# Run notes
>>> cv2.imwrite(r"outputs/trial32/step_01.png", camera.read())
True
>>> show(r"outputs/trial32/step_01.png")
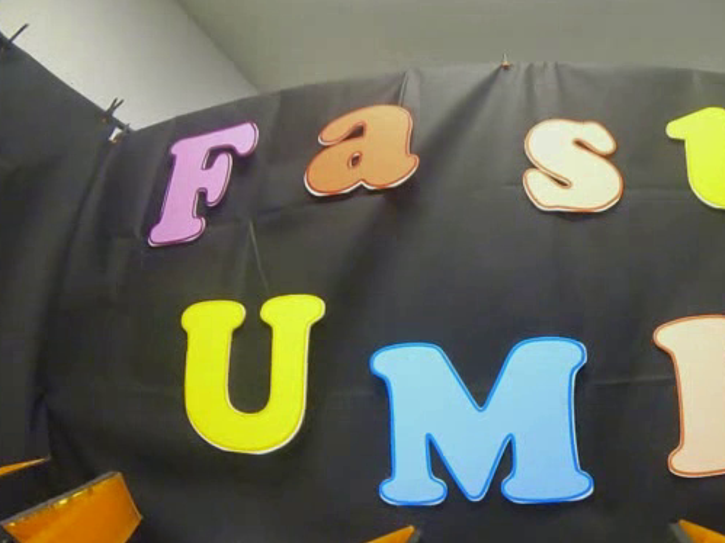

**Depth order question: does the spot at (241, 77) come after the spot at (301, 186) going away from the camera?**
Yep

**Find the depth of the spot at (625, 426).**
599 millimetres

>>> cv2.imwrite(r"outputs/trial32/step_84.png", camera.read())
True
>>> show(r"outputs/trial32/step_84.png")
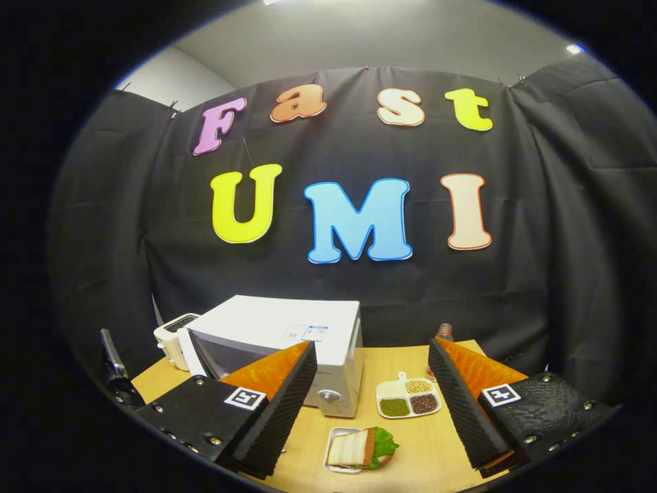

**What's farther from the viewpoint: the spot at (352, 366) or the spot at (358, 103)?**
The spot at (358, 103)

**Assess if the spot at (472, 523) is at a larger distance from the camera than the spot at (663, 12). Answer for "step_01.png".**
Nope

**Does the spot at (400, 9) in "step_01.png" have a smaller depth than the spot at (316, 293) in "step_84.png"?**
Nope

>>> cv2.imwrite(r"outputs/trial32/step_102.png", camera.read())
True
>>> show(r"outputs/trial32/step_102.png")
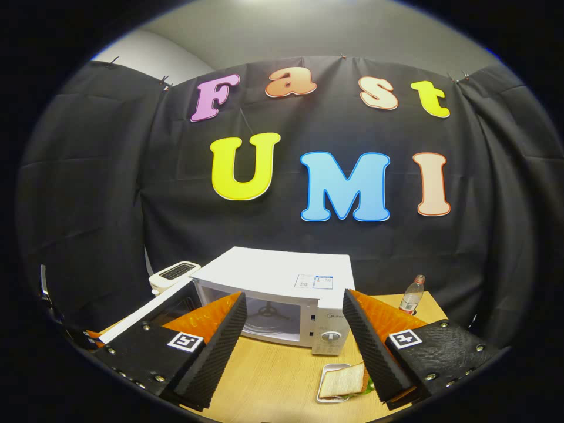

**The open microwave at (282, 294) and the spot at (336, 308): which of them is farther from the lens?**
The open microwave at (282, 294)

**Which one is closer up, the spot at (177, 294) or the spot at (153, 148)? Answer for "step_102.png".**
The spot at (177, 294)

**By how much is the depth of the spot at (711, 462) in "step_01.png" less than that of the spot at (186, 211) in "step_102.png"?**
269 millimetres

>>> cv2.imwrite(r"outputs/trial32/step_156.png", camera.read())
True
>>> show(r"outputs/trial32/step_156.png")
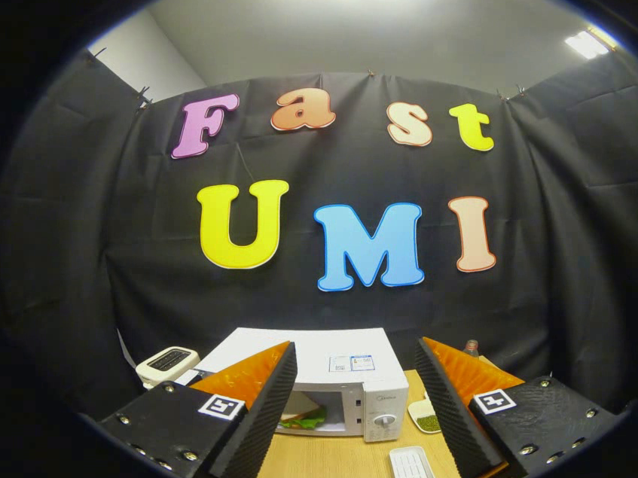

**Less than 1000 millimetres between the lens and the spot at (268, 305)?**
Yep

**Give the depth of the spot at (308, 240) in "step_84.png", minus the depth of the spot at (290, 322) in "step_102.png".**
262 millimetres

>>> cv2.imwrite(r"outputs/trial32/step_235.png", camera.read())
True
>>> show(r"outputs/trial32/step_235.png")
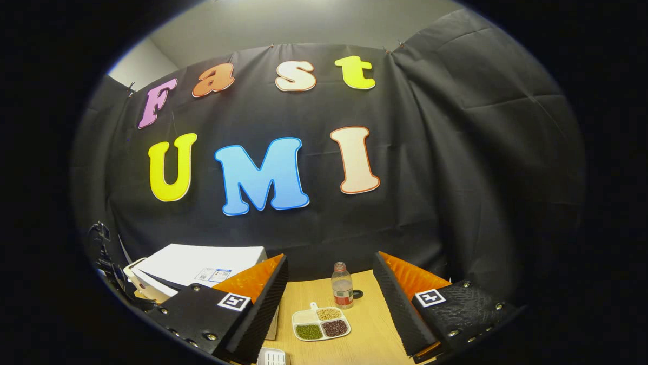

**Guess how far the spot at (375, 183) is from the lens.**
686 millimetres

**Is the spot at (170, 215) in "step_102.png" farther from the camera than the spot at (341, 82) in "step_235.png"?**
Yep

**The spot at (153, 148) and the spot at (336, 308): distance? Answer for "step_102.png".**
1100 millimetres

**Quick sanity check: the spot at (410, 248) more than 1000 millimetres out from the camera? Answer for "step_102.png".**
Nope

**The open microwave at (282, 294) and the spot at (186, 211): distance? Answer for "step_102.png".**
640 millimetres

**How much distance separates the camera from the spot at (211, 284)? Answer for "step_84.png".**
785 millimetres

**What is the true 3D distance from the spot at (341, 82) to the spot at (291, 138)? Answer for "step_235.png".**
397 millimetres

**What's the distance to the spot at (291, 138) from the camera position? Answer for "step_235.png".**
646 millimetres

